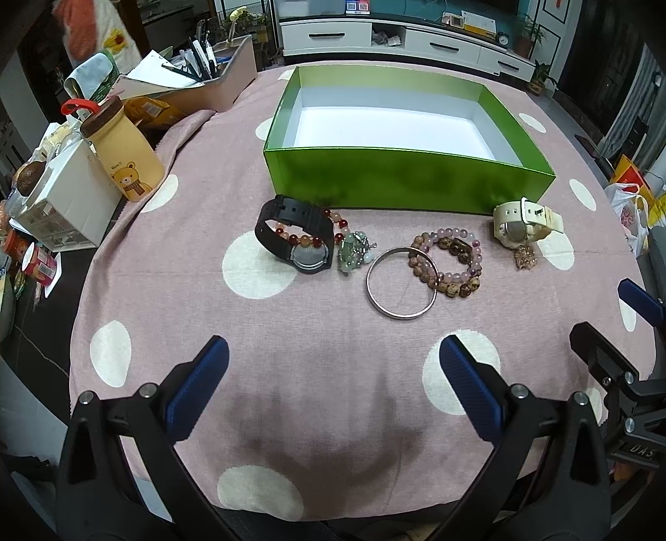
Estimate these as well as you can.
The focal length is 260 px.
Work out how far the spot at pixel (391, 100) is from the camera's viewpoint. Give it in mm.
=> 314
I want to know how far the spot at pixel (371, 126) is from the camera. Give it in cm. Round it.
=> 30
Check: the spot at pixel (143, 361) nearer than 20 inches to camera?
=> Yes
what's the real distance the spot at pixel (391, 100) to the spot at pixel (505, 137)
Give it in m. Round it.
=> 0.17
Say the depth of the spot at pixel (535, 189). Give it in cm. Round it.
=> 19
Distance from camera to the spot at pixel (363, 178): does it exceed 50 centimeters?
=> No
